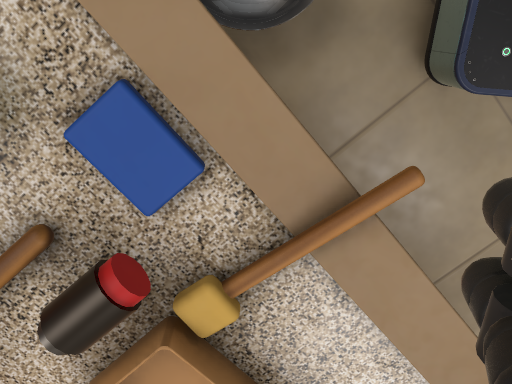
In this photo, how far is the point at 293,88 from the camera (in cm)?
131.4

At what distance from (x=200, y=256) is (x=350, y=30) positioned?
103.1 cm

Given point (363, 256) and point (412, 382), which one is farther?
point (412, 382)

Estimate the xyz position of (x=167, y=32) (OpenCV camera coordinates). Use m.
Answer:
(-0.068, -0.123, 0.349)

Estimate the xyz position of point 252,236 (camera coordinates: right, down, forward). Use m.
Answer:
(-0.003, 0.042, 0.424)

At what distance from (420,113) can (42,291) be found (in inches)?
47.24

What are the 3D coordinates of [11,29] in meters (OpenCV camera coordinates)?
(-0.192, -0.127, 0.354)

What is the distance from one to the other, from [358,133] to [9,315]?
111.7cm

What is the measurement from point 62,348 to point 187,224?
145 millimetres

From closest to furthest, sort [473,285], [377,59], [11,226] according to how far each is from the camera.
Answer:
[473,285]
[11,226]
[377,59]

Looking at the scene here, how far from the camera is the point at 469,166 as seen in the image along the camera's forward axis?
55.80 inches

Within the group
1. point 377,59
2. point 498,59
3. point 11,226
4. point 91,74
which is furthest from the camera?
point 377,59

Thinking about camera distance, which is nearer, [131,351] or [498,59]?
[131,351]

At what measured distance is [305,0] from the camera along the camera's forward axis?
3.736 feet

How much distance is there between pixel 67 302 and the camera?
365mm

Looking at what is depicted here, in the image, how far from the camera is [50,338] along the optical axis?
36.7 cm

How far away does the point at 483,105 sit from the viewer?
1.35 meters

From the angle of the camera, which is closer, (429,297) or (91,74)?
(91,74)

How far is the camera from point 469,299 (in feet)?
0.51

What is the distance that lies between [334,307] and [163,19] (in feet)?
1.02

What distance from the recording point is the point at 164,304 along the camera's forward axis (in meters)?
0.45

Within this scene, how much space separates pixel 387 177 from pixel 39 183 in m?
1.19

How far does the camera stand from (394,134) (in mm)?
1373
